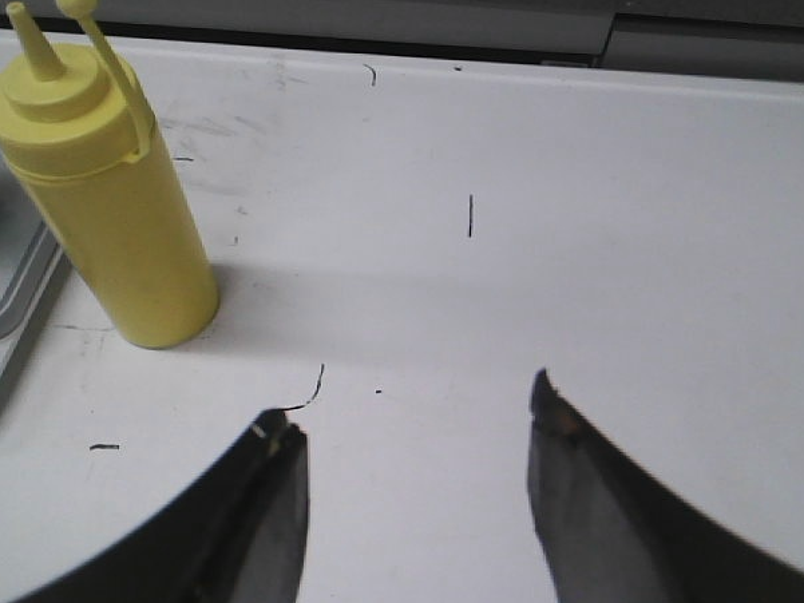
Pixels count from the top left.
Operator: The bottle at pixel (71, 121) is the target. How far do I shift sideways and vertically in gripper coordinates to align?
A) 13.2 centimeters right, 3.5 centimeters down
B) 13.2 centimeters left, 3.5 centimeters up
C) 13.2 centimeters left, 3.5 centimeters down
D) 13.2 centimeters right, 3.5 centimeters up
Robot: B)
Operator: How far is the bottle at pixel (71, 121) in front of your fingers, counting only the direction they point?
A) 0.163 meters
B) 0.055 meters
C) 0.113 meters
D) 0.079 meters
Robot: A)
